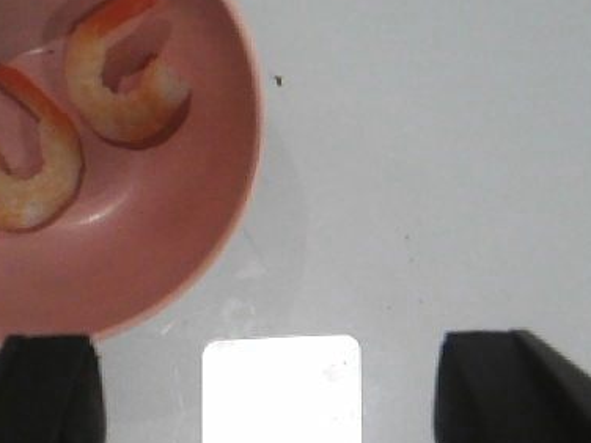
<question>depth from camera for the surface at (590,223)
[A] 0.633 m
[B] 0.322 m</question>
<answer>B</answer>
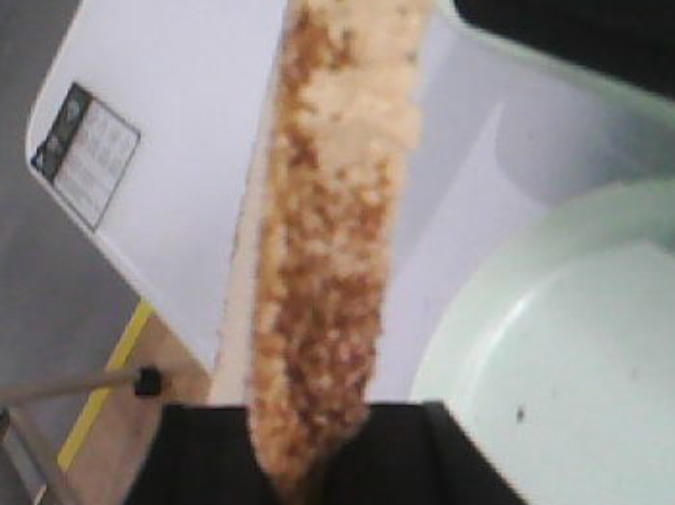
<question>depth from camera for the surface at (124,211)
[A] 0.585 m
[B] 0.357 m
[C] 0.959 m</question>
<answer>A</answer>
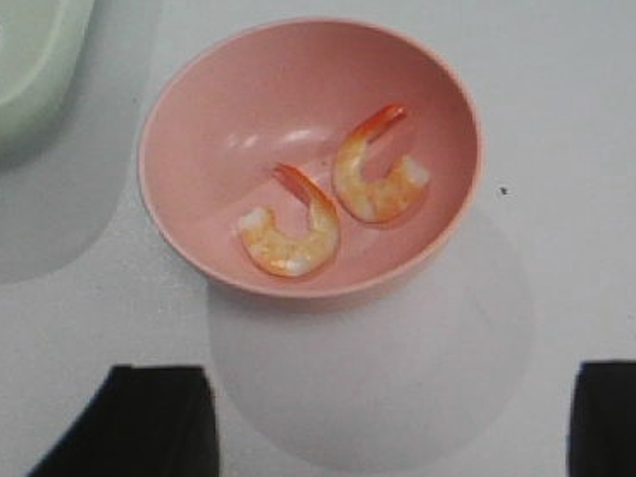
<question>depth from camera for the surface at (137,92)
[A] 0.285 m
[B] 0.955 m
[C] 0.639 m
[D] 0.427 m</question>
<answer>D</answer>
